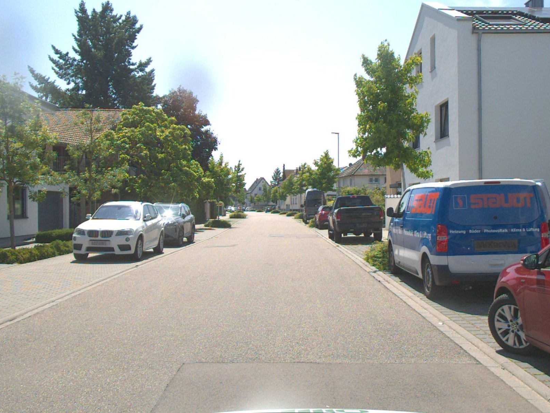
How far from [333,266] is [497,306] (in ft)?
27.4

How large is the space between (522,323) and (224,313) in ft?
13.0

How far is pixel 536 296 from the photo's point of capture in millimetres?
5132

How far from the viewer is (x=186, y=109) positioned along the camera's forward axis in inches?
2079

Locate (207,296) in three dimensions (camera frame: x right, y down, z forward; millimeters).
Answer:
(-1130, 1447, 9426)

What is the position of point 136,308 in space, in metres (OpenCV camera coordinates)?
(-2.17, 1.52, 8.78)

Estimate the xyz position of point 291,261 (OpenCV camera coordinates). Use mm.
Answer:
(454, 1442, 15223)

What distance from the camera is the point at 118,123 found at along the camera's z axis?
135 ft

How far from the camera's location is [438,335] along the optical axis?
672 centimetres

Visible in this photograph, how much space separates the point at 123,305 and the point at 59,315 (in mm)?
1000

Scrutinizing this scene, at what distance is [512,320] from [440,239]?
9.75 ft

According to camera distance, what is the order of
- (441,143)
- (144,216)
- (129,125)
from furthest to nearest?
(129,125) > (441,143) > (144,216)

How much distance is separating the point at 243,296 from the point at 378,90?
7.32 m

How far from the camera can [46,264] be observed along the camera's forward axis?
50.7 feet

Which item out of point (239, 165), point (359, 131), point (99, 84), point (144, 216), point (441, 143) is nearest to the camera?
point (359, 131)

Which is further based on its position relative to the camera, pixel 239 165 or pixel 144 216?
pixel 239 165

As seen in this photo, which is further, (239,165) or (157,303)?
(239,165)

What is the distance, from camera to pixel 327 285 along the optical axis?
10.7m

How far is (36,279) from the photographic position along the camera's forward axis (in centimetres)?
1232

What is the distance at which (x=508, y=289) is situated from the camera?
6036 mm

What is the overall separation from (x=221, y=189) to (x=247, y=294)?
116 feet

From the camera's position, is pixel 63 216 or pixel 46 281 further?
pixel 63 216

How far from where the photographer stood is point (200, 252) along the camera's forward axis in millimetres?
19815
